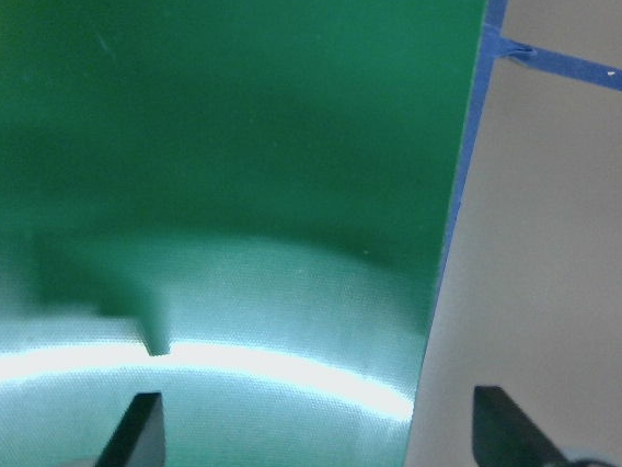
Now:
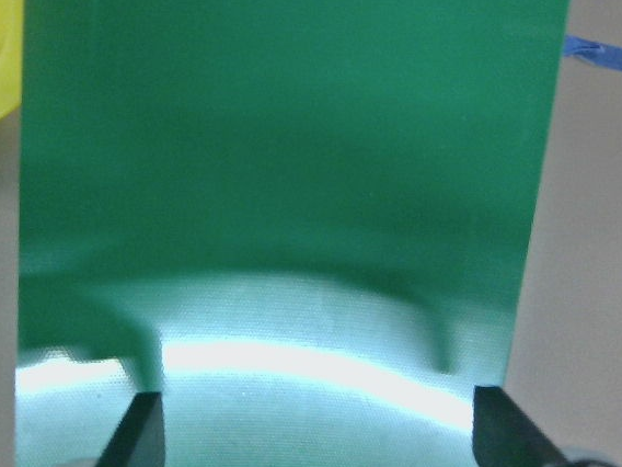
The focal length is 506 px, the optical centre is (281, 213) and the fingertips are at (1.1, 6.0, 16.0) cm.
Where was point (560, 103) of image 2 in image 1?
[495, 101]
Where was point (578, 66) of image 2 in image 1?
[513, 67]
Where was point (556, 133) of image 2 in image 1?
[491, 129]
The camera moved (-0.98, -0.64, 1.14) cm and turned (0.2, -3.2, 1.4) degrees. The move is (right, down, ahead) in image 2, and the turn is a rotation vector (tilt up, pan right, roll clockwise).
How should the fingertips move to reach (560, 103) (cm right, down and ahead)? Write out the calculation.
Same point in image 1: (495, 101)
Lens distortion: small
Without the rotation = (495, 101) rotated by (-0.2, 3.2, -1.4) degrees = (526, 94)
Shift in x = 526 − 560 = -34 px
Pixels from centre = 526 − 281 = 245 px
Depth = (focal length × move right − pixels from centre × move ahead) / shift = (506 × (-0.98) − 245 × 1.14) / (-34) = (-495.88 − 279.3) / (-34) = -775.18 / (-34) = 22.8 cm
Right of the camera = (x − centre x) × depth / focal length = (560 − 281) × 22.8 / 506 = 12.6 cm
Down from the camera = (y − centre y) × depth / focal length = (103 − 213) × 22.8 / 506 = -5.0 cm
From the fingertips = (right, down, depth) − fingertips = (12.6, -5.0, 22.8) − (1.1, 6.0, 16.0) = (11.5, -11.0, 6.8) cm
If I closed now, would that point be between the fingertips? no
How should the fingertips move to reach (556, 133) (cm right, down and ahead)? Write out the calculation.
Same point in image 1: (491, 129)
Lens distortion: small
Without the rotation = (491, 129) rotated by (-0.2, 3.2, -1.4) degrees = (523, 123)
Shift in x = 523 − 556 = -33 px
Pixels from centre = 523 − 281 = 242 px
Depth = (focal length × move right − pixels from centre × move ahead) / shift = (506 × (-0.98) − 242 × 1.14) / (-33) = (-495.88 − 275.88) / (-33) = -771.76 / (-33) = 23.4 cm
Right of the camera = (x − centre x) × depth / focal length = (556 − 281) × 23.4 / 506 = 12.7 cm
Down from the camera = (y − centre y) × depth / focal length = (133 − 213) × 23.4 / 506 = -3.7 cm
From the fingertips = (right, down, depth) − fingertips = (12.7, -3.7, 23.4) − (1.1, 6.0, 16.0) = (11.6, -9.7, 7.4) cm
If I closed now, would that point be between the fingertips? no
